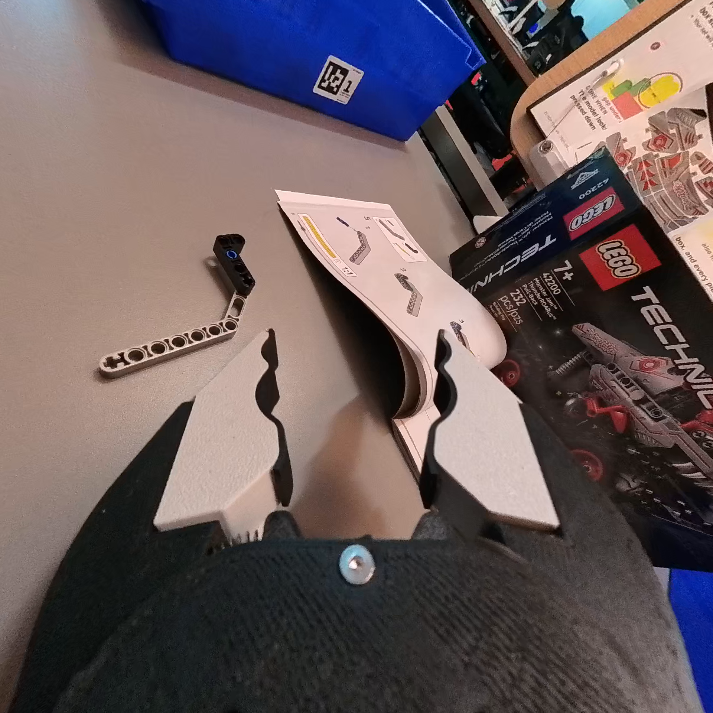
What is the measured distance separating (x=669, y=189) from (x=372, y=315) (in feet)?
0.968

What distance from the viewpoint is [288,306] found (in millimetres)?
177

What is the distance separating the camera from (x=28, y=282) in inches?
4.47

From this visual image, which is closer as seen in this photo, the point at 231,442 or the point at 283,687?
the point at 283,687

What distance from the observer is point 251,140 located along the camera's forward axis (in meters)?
0.215

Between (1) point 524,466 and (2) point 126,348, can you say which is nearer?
(1) point 524,466

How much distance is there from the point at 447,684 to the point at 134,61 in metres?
0.303

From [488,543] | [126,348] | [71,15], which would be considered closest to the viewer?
[488,543]

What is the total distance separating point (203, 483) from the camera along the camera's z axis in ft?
0.217

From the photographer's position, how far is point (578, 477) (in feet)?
0.223

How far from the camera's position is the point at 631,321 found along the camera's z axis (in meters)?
0.194

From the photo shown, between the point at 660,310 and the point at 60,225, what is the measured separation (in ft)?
1.045

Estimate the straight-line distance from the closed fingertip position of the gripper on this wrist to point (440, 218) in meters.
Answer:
0.259

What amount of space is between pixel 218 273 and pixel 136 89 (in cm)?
12.7

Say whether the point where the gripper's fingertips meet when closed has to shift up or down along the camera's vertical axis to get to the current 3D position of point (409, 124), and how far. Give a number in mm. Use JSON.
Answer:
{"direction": "up", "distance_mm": 251}

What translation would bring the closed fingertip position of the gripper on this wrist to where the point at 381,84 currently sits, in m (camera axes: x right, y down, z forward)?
(0.024, -0.239, 0.126)

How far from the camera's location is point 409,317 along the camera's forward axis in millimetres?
183

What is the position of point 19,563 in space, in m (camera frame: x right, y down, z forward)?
(-0.099, 0.060, 0.087)

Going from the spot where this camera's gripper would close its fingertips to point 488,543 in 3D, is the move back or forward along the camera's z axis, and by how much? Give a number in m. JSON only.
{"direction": "back", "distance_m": 0.093}

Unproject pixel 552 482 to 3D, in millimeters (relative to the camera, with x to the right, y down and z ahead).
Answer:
(44, 28, 67)

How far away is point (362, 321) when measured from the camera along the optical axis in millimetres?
208

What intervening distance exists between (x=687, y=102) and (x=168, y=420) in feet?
1.431

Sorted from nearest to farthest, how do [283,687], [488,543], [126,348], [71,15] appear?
[283,687] → [488,543] → [126,348] → [71,15]

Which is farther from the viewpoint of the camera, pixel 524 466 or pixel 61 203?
pixel 61 203

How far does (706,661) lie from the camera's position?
23.9 cm

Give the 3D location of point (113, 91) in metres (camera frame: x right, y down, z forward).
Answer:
(-0.135, -0.147, 0.166)

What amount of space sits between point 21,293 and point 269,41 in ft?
0.763
